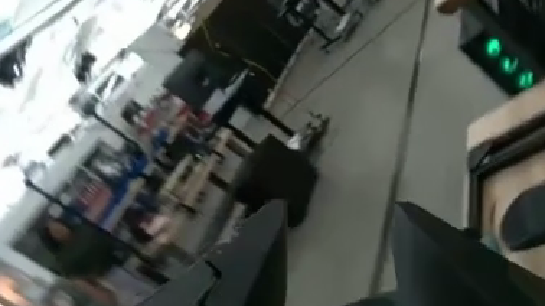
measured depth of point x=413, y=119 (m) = 3.38
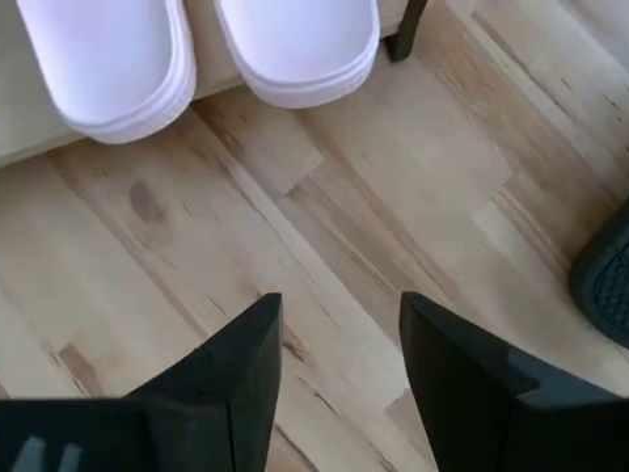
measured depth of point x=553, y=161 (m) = 0.27
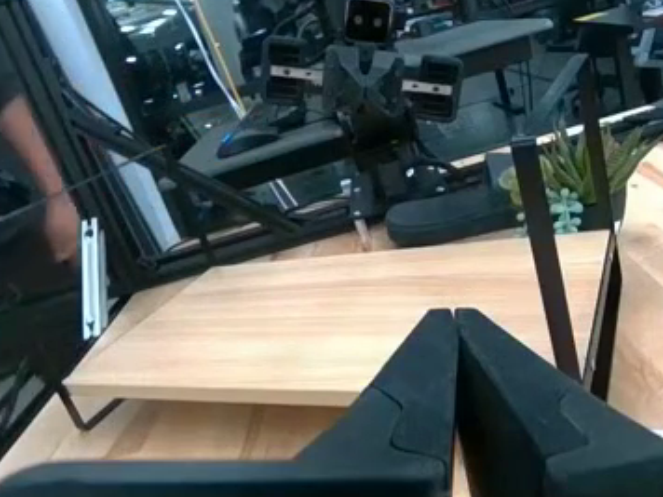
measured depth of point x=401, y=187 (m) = 0.74
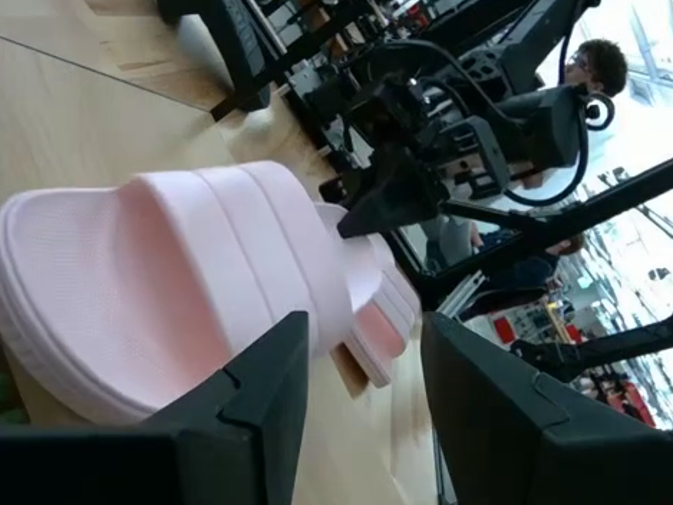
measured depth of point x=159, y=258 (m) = 0.18
